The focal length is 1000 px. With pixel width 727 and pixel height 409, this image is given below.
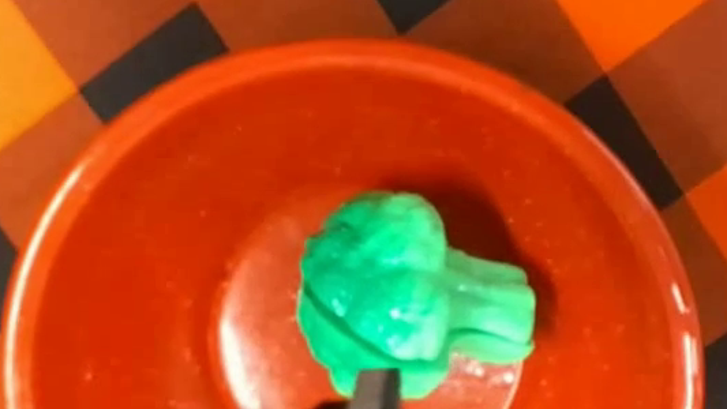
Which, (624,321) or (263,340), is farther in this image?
(263,340)

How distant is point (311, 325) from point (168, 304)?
0.165 ft

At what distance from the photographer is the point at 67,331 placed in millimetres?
248

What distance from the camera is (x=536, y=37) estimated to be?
272mm

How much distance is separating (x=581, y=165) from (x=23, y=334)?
0.437 feet

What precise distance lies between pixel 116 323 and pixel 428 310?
84mm

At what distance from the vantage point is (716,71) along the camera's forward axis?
26.9cm

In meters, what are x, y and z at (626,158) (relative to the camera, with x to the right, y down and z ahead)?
(0.073, -0.013, 0.272)

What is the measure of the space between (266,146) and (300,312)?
0.141 feet

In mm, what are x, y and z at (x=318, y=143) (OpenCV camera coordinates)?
(-11, -15, 261)

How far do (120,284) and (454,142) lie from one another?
0.091 metres

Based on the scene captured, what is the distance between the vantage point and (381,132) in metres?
0.257

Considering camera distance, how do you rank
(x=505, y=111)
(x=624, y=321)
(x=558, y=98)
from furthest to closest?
(x=558, y=98) → (x=624, y=321) → (x=505, y=111)

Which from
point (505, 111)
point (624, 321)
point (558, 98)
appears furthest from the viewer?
point (558, 98)

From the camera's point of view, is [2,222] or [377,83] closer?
[377,83]

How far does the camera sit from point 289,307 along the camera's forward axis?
0.282 m

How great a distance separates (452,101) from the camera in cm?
23.0

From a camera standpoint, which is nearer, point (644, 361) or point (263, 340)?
point (644, 361)

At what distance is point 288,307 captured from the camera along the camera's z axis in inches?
11.12

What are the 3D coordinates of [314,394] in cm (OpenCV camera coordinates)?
(-1.4, 5.4, 28.4)

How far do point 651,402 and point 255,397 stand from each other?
113 mm

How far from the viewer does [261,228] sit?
28.1 cm

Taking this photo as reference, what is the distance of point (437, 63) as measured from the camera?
22.1cm
